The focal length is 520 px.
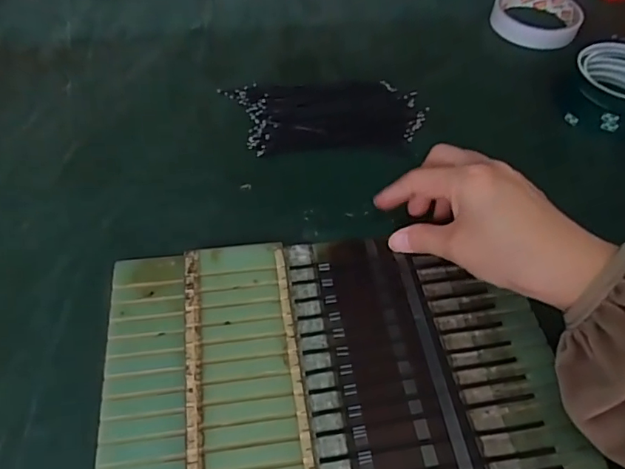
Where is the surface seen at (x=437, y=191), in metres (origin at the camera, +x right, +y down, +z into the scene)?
(0.076, -0.026, 0.315)

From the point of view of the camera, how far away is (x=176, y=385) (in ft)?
0.955

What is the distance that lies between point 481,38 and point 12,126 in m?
0.439

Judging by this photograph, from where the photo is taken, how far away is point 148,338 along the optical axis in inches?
12.13

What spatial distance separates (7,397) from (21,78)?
0.304m

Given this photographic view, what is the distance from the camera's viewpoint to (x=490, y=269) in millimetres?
291

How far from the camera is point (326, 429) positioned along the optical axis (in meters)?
0.279

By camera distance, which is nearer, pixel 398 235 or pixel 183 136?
pixel 398 235

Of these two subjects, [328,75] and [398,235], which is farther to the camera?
[328,75]

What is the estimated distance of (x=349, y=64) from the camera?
19.21 inches

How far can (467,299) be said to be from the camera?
13.07 inches

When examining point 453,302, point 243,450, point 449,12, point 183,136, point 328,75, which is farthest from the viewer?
point 449,12

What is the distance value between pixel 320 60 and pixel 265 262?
0.245m

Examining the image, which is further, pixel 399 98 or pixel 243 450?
pixel 399 98

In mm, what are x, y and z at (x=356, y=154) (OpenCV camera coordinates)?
(35, -64, 416)

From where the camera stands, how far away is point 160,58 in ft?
1.595

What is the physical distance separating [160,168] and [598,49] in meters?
0.399

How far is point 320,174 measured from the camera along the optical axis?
402 millimetres

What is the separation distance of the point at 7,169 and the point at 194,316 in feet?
0.668

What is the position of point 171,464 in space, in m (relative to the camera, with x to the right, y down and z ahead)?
(-0.072, 0.117, 0.263)

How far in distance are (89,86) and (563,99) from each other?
41.7cm

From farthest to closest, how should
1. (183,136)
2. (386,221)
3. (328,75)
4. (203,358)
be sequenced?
(328,75) → (183,136) → (386,221) → (203,358)

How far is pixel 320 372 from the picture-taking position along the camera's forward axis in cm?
29.9
